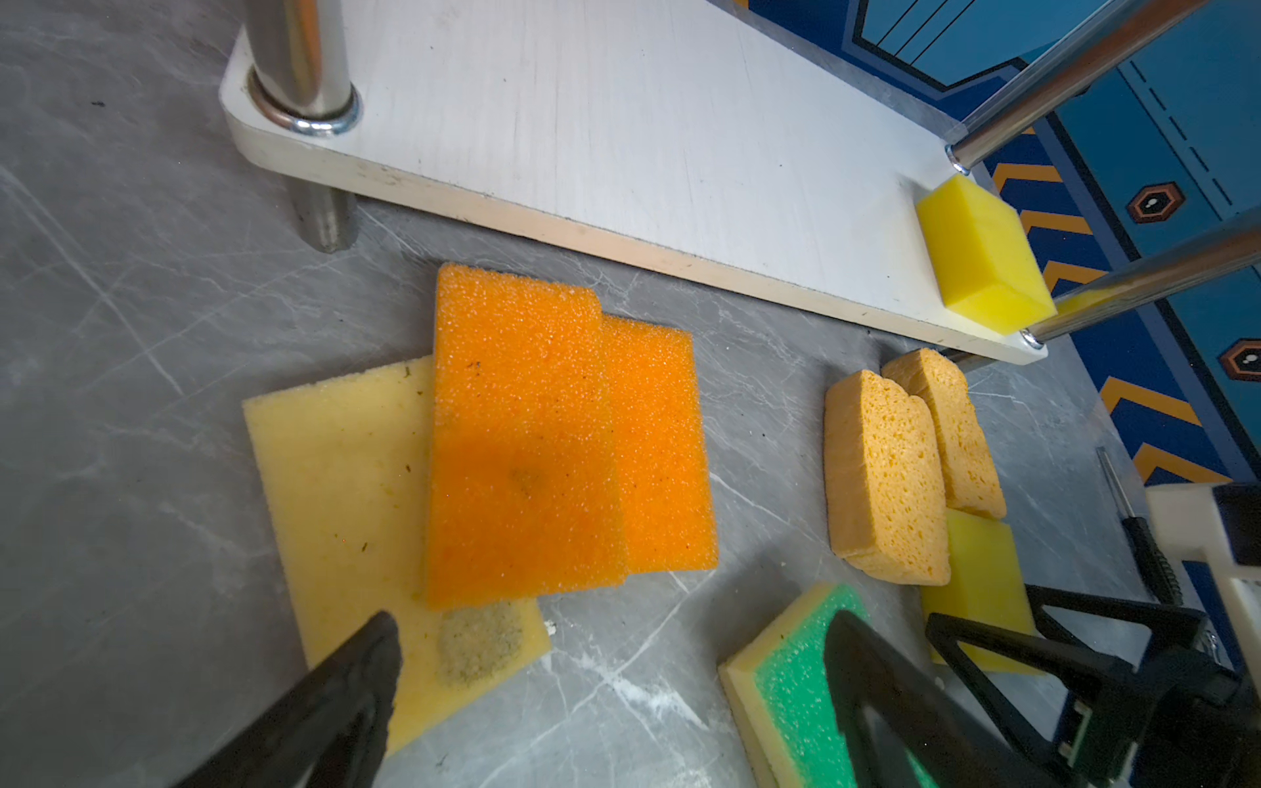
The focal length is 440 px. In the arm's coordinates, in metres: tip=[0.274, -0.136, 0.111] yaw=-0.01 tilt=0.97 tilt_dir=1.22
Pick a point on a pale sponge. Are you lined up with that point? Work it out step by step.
Pale sponge: pixel (342, 491)
Spot straight below the gripper: (514, 626)
Error right in the picture ≈ -0.061 m
Error up in the picture ≈ 0.039 m
Picture right, in the arm's axes = (cos(yaw), sin(yaw)) = (cos(-0.01), sin(-0.01)) = (1.000, -0.010)
Picture up, in the arm's axes = (-sin(yaw), cos(yaw)) = (0.010, 1.000)
Move = error right × picture right + error up × picture up = -0.061 × (1.000, -0.010) + 0.039 × (0.010, 1.000) = (-0.061, 0.040) m
New position = tip + move = (0.274, -0.136) + (-0.061, 0.040) = (0.213, -0.096) m
Length of the move = √((-0.061)² + 0.040²) = 0.073 m
Lined up (within 0.02 m)? 0.073 ≥ 0.02, so no
